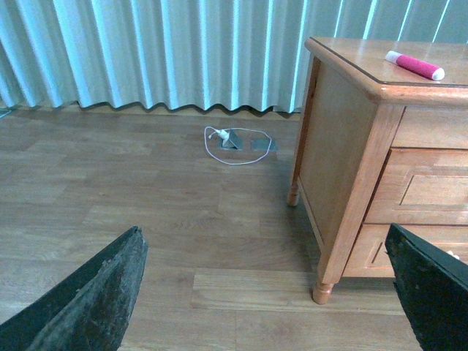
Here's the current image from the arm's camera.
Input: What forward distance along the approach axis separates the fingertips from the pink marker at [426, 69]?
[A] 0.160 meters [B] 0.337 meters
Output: [B]
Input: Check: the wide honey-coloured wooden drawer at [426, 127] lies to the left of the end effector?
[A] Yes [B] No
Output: [B]
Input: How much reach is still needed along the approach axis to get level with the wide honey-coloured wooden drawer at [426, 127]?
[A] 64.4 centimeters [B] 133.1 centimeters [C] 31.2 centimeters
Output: [C]
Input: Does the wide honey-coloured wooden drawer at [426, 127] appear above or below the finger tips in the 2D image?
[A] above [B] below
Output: [A]
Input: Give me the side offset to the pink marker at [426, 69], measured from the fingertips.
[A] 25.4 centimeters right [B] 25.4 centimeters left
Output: [A]
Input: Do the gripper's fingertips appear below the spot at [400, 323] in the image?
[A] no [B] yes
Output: [A]
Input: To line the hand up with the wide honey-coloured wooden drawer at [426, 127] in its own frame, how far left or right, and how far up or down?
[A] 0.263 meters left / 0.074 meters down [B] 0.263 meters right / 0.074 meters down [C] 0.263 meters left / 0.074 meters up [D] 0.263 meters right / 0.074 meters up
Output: [B]
